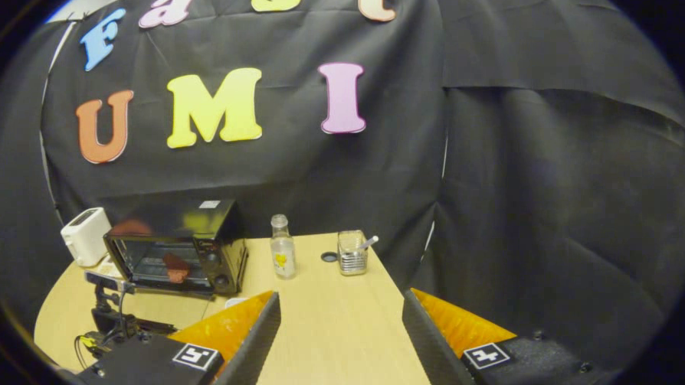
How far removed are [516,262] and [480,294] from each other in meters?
0.227

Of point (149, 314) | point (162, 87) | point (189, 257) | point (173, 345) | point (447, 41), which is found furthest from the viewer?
point (447, 41)

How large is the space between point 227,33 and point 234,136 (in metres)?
0.469

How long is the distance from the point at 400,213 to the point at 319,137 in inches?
18.46

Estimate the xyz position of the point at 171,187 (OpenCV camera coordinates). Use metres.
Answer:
(-0.610, -0.029, 0.721)

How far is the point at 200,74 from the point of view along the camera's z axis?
669 mm

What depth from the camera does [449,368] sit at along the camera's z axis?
0.207 feet

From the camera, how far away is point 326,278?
1.951ft

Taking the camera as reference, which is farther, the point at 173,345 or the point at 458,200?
the point at 458,200

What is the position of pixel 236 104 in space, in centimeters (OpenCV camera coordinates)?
(-35.9, -34.6, 73.3)

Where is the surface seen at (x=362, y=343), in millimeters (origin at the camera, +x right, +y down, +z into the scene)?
(41, 324, 383)

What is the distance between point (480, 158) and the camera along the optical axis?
2.459ft

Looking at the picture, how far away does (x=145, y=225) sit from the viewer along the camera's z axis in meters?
0.457

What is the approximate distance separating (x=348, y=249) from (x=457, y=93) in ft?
2.486

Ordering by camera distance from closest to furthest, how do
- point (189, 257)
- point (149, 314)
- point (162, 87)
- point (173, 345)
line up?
1. point (173, 345)
2. point (149, 314)
3. point (189, 257)
4. point (162, 87)

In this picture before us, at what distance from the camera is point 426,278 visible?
1.054m

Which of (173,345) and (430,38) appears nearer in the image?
(173,345)

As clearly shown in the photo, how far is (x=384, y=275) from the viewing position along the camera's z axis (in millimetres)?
610

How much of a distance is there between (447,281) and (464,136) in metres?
0.673

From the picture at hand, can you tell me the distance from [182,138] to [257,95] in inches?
12.54

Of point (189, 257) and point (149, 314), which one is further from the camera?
point (189, 257)

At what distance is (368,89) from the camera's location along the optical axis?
31.43 inches

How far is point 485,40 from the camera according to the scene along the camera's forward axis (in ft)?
1.924
